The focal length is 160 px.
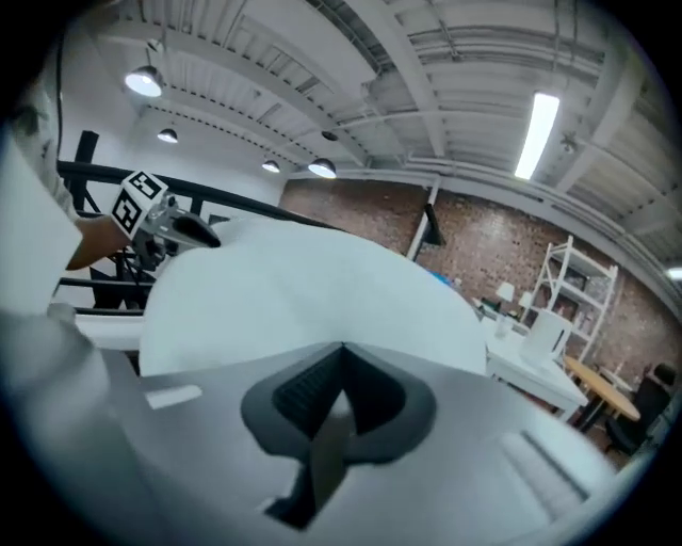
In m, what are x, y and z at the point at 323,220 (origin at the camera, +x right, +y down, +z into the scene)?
(-0.560, -1.290, 4.418)

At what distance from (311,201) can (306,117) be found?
2.747 m

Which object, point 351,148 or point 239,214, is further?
point 239,214

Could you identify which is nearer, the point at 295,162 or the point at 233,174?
the point at 233,174

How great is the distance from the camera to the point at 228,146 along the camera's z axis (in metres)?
3.778

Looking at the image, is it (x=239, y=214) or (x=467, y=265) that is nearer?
(x=467, y=265)

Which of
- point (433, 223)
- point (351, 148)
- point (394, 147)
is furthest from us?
point (351, 148)

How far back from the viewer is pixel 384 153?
3.118 meters

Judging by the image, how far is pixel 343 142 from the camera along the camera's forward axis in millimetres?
2842

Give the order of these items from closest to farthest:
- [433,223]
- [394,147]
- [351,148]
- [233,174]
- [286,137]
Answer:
[433,223]
[394,147]
[351,148]
[286,137]
[233,174]

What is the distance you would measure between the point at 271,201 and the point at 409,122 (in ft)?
17.708

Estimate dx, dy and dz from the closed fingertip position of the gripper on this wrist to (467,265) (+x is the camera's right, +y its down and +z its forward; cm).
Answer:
(201.3, -6.8, 212.2)

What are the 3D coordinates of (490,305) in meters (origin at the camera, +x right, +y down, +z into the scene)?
(1.823, 0.490, 1.547)

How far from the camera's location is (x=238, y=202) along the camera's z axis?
2.577 feet

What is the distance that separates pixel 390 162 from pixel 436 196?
1.426 m

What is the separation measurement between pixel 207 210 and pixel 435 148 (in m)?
6.388

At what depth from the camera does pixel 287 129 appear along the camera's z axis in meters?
3.165

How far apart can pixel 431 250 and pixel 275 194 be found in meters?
5.765

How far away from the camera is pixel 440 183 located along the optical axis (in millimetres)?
2489

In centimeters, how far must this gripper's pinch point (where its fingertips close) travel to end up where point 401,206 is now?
338.8

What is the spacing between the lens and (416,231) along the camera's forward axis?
2.812 meters

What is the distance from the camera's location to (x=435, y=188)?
247.1 cm

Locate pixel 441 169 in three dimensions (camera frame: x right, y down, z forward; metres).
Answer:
(1.644, -1.620, 2.203)

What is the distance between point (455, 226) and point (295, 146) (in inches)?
180.30

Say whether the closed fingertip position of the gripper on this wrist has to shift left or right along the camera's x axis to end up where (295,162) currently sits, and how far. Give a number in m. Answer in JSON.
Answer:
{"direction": "left", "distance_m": 1.836}

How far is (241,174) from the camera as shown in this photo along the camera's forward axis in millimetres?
4499
